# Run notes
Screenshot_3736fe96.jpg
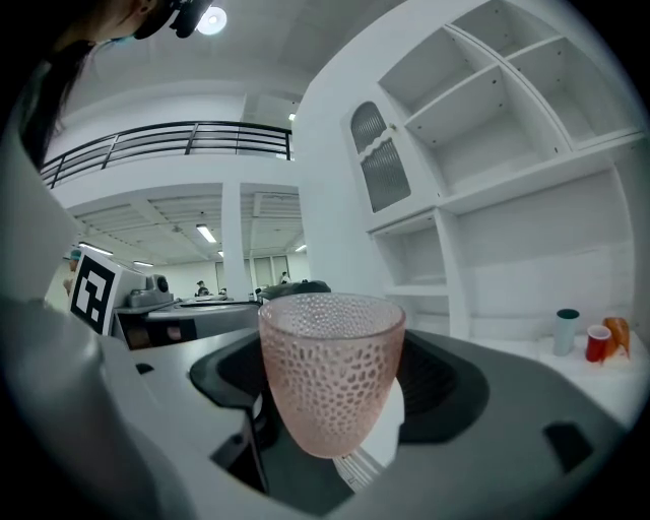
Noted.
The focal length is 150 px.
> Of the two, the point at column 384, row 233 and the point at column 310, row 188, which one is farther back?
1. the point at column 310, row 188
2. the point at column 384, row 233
1. the point at column 310, row 188
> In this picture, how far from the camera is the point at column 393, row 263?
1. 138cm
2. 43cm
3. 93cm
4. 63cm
4. 63cm
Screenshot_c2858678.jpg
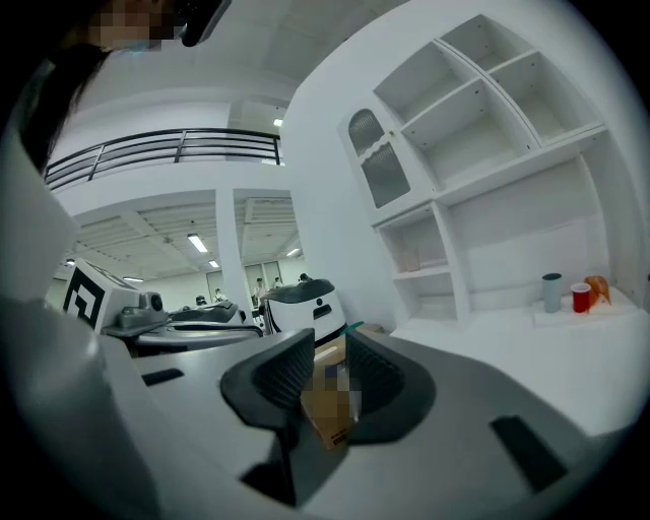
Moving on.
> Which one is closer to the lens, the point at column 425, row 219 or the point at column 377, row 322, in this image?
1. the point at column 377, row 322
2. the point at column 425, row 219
2. the point at column 425, row 219
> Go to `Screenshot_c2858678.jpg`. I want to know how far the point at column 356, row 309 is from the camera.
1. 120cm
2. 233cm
1. 120cm
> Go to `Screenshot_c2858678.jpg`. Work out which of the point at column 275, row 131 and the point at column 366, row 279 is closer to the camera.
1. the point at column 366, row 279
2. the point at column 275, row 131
1. the point at column 366, row 279
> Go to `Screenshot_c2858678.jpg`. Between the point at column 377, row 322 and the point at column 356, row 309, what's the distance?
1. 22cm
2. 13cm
1. 22cm
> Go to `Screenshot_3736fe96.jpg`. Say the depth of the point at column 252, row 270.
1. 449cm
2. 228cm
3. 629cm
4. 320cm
1. 449cm
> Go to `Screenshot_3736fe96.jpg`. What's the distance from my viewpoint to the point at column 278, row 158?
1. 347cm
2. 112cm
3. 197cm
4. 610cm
3. 197cm
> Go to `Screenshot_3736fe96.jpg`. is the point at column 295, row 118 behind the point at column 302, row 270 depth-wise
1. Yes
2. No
2. No
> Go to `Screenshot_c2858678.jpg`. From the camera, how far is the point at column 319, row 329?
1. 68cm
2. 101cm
2. 101cm
